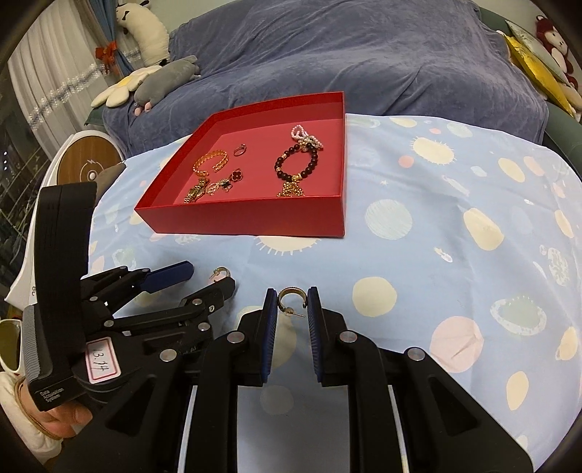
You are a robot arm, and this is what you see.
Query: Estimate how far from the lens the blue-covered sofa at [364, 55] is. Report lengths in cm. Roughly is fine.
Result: I'd estimate 62 centimetres.
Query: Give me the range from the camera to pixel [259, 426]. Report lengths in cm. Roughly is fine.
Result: It's 11 centimetres away.
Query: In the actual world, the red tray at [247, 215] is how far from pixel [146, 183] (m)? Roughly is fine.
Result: approx 0.30 metres
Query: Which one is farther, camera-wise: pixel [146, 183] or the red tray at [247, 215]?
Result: Pixel [146, 183].
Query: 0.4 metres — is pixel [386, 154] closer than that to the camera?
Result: yes
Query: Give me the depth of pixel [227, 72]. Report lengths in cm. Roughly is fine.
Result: It's 87 centimetres away.
